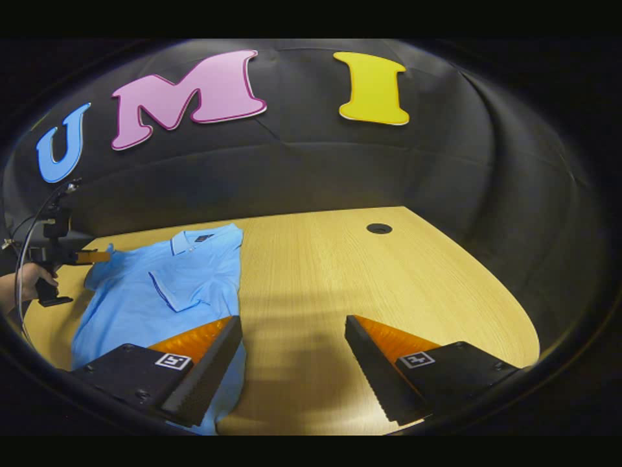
From where this photo was taken, how far away is the black cloth wall near column 297, row 168? Roughly is fine.

about 45 cm

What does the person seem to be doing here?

They seem to be folding a piece of clothing on a table using hand-held grippers.

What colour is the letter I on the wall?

The letter I is yellow.

closer to camera: the surface at column 451, row 230 or the surface at column 190, row 283?

the surface at column 190, row 283

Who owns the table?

I can't tell from the photo.

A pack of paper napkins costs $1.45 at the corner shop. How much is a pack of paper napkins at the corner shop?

A pack of paper napkins costs $1.45.

Tell me the distance from the viewpoint to the surface at column 221, row 158. Roughly is fine.

about 39 cm

